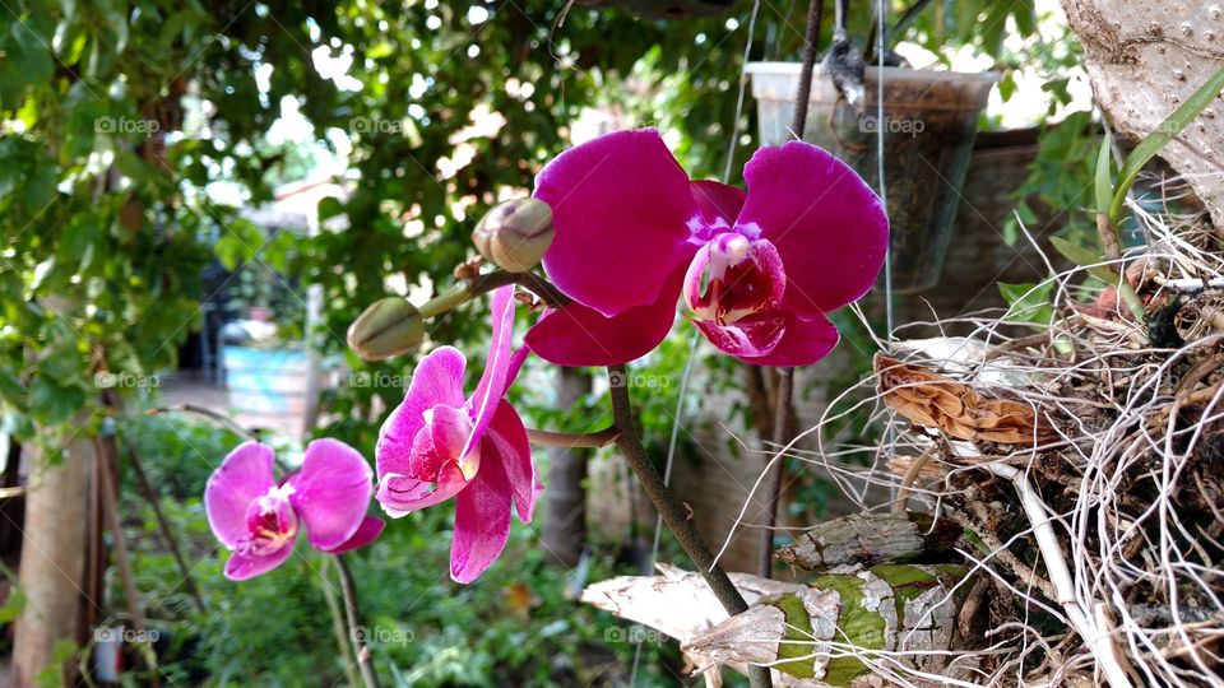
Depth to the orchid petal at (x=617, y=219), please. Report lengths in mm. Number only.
358
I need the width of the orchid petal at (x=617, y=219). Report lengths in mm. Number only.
49
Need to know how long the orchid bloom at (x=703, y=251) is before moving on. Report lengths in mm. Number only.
93
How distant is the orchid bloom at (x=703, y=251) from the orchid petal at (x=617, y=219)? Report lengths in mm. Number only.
26
